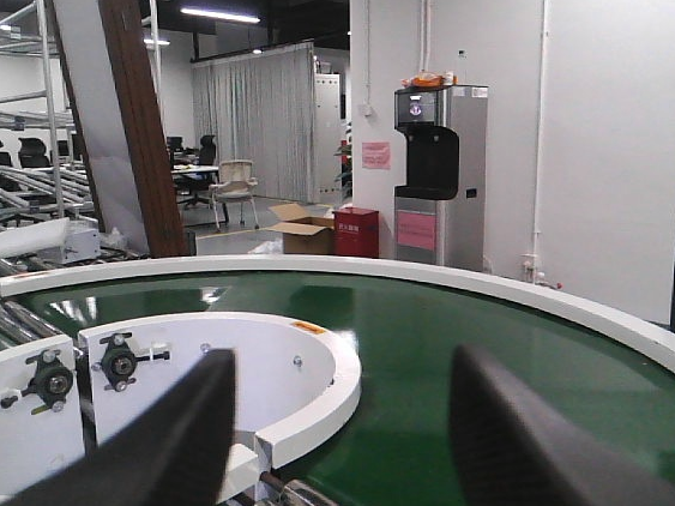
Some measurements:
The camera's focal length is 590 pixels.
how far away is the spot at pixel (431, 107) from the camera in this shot Approximately 3.33 m.
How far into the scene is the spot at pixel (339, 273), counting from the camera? Approximately 1.61 m.
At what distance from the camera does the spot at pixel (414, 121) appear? Approximately 3.42 m.
